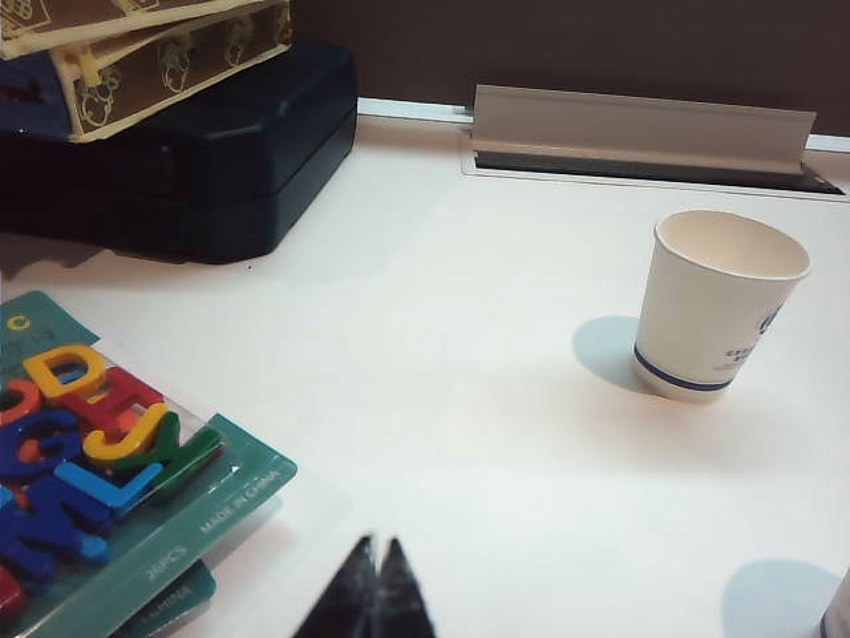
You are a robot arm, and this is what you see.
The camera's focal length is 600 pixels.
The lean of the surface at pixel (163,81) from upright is 4 deg.
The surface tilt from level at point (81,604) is 12 deg.
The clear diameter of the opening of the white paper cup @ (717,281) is 7 cm.
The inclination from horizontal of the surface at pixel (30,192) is 85 deg.
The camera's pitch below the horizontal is 35 deg.
